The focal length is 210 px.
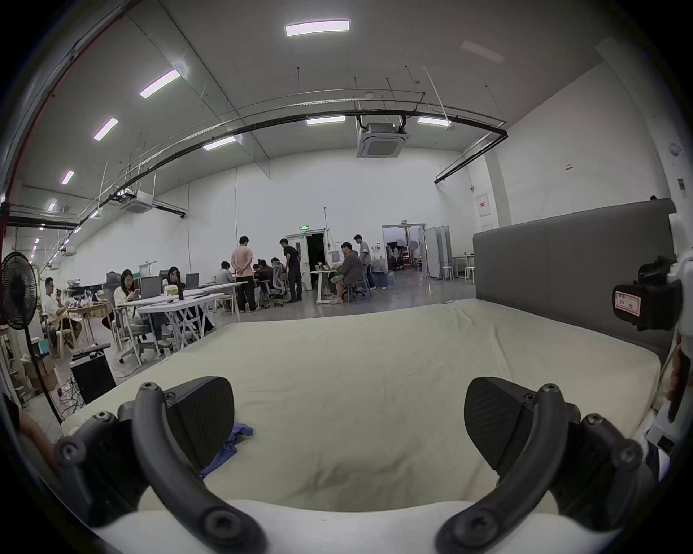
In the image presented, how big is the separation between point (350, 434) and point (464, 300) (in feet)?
4.572

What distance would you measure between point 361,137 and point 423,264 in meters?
5.369

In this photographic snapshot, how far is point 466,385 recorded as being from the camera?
465 mm

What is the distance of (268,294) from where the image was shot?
467.8cm

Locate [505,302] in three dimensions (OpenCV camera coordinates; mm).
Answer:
(1024, 157, 1065)

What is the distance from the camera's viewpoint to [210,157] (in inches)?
216.90

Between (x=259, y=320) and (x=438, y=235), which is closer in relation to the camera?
(x=259, y=320)

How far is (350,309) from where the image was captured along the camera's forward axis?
392.5cm

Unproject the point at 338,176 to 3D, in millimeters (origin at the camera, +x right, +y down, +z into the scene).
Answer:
(-317, -3768, 7067)

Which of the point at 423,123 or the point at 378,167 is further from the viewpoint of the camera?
the point at 378,167

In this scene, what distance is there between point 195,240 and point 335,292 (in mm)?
6567

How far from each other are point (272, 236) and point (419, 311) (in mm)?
6841

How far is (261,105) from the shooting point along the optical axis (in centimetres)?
382.8

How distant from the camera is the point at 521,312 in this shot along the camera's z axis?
2.924ft

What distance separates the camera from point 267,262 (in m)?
7.168

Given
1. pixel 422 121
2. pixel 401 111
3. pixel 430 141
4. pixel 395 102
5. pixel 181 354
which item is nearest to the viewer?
pixel 181 354

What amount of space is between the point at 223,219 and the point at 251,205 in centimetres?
130.1

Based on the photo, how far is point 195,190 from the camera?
6.709m

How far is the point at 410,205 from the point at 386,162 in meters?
1.953

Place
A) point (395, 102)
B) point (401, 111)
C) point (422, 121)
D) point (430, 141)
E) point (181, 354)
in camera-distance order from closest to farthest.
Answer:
point (181, 354) < point (401, 111) < point (395, 102) < point (422, 121) < point (430, 141)

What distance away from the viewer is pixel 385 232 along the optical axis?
7610mm

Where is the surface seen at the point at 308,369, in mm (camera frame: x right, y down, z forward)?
(-143, 339, 702)

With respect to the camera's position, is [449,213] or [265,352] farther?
[449,213]
